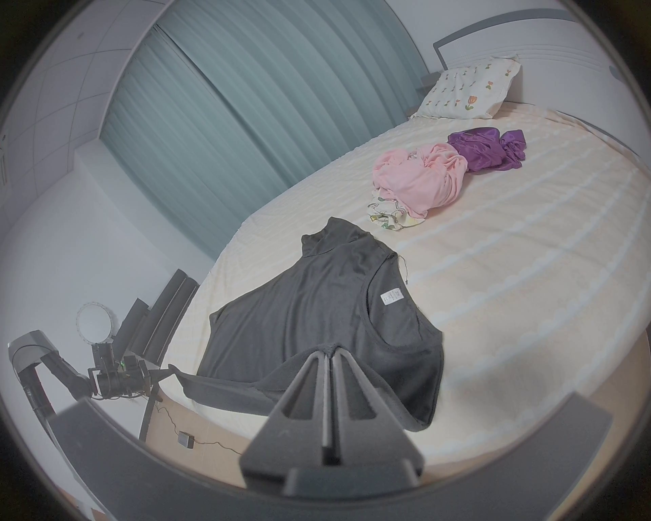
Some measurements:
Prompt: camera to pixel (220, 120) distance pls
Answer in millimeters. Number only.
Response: 1188

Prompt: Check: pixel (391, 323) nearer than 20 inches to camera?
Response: yes

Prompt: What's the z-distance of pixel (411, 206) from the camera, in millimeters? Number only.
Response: 323

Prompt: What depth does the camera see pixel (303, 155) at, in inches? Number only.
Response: 57

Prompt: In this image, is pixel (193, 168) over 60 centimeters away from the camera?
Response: yes

